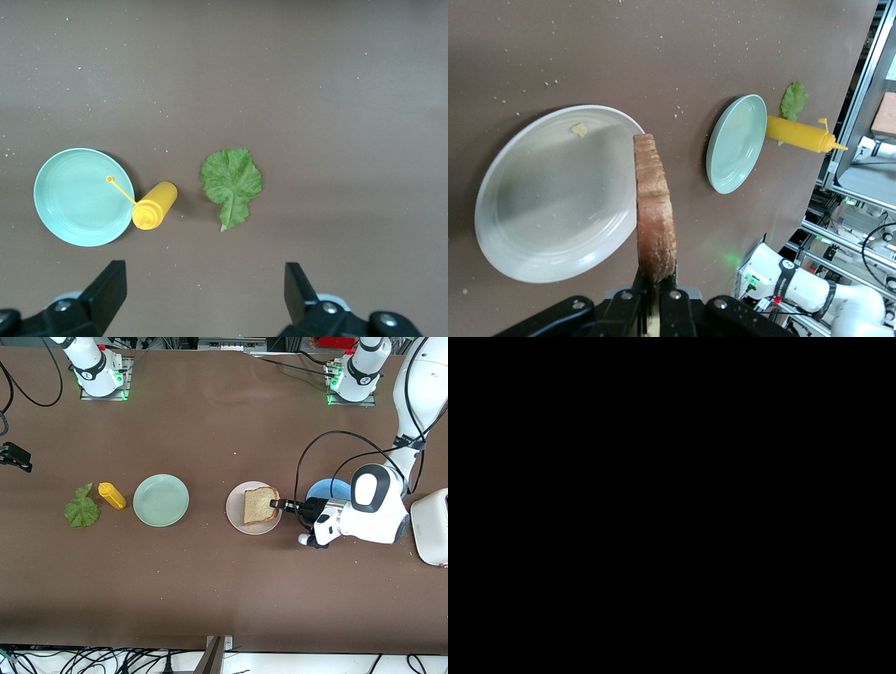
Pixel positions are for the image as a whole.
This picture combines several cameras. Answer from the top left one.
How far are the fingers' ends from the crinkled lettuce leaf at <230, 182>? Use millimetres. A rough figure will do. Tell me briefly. About 374 millimeters from the crinkled lettuce leaf at <230, 182>.
